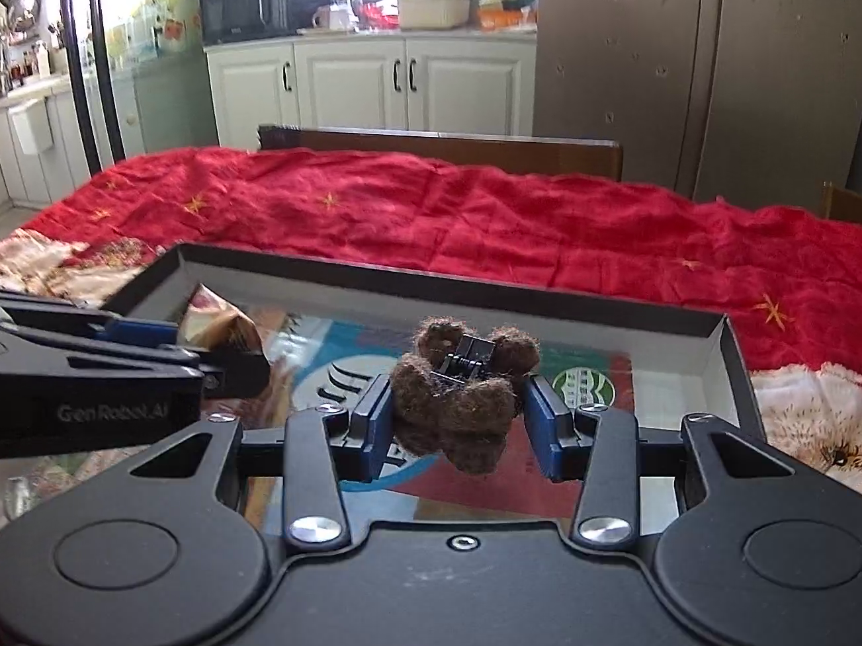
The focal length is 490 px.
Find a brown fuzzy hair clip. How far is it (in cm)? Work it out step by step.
Location: (464, 422)
Opposite edges: (396, 364), (518, 412)
Span in pixels = sqrt((518 - 396)**2 + (412 - 364)**2) = 131 px
Real span ~ 3.6 cm
Distance = focal length * real span / span in pixels = 490 * 3.6 / 131 = 13.5 cm
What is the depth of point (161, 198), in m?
0.412
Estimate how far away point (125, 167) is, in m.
0.497
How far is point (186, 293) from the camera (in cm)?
27.6
